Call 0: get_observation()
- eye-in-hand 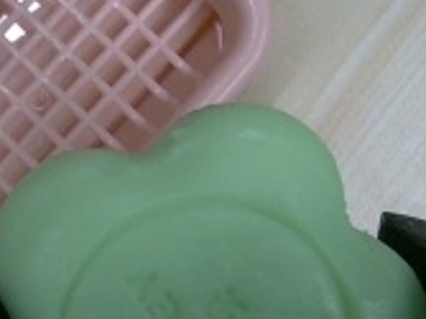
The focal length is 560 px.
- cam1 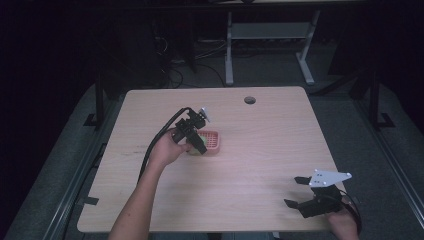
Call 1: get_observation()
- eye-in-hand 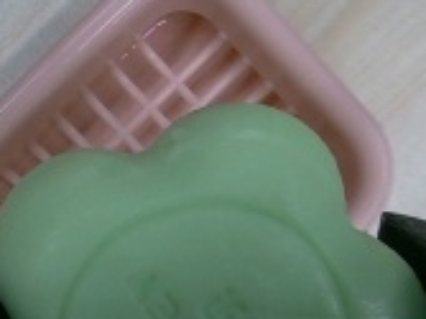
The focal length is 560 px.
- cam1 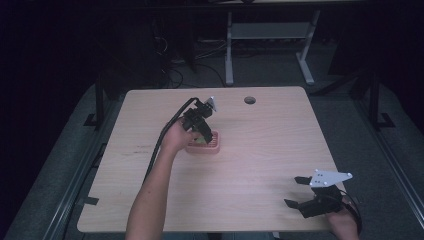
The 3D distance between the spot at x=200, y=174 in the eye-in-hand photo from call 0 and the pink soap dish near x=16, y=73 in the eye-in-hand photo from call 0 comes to 10.6cm.
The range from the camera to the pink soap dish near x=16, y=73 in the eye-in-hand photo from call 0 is 15.8cm.
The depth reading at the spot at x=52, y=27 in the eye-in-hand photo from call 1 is 16.3cm.
